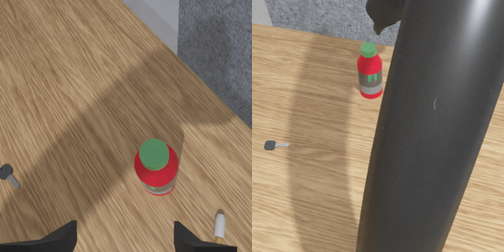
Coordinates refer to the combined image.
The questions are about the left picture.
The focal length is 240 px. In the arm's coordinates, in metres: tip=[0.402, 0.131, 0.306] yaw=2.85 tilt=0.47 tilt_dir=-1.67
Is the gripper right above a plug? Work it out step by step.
Plug: at (219, 228)
Spot straight below the gripper: (152, 233)
Gap right in the image ≈ 0.086 m
Gap up in the image ≈ 0.006 m
Image right, in the arm's axes = (cos(yaw), sin(yaw)) = (cos(2.85), sin(2.85)) = (-0.958, 0.287)
Image up, in the arm's axes = (-sin(yaw), cos(yaw)) = (-0.287, -0.958)
Move = gap right × image right + gap up × image up = 0.086 × (-0.958, 0.287) + 0.006 × (-0.287, -0.958) = (-0.084, 0.019) m
New position = tip + move = (0.402, 0.131) + (-0.084, 0.019) = (0.318, 0.150) m
Distance to move = √((-0.084)² + 0.019²) = 0.086 m
Lined up (within 0.02 m)? 0.086 ≥ 0.02, so no
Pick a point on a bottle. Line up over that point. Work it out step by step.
Bottle: at (156, 167)
Spot straight below the gripper: (152, 233)
Gap right in the image ≈ 0.014 m
Gap up in the image ≈ 0.058 m
Image right, in the arm's axes = (cos(yaw), sin(yaw)) = (cos(2.85), sin(2.85)) = (-0.958, 0.287)
Image up, in the arm's axes = (-sin(yaw), cos(yaw)) = (-0.287, -0.958)
Move = gap right × image right + gap up × image up = 0.014 × (-0.958, 0.287) + 0.058 × (-0.287, -0.958) = (-0.030, -0.052) m
New position = tip + move = (0.402, 0.131) + (-0.030, -0.052) = (0.372, 0.079) m
Distance to move = √((-0.030)² + (-0.052)²) = 0.060 m
Lined up before the move (within 0.02 m)? 0.060 ≥ 0.02, so no
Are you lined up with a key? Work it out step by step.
Key: at (8, 175)
Spot straight below the gripper: (152, 233)
Gap right in the image ≈ -0.223 m
Gap up in the image ≈ 0.081 m
Image right, in the arm's axes = (cos(yaw), sin(yaw)) = (cos(2.85), sin(2.85)) = (-0.958, 0.287)
Image up, in the arm's axes = (-sin(yaw), cos(yaw)) = (-0.287, -0.958)
Move = gap right × image right + gap up × image up = -0.223 × (-0.958, 0.287) + 0.081 × (-0.287, -0.958) = (0.190, -0.142) m
New position = tip + move = (0.402, 0.131) + (0.190, -0.142) = (0.592, -0.011) m
Distance to move = √(0.190² + (-0.142)²) = 0.237 m
Lined up (within 0.02 m)? 0.237 ≥ 0.02, so no
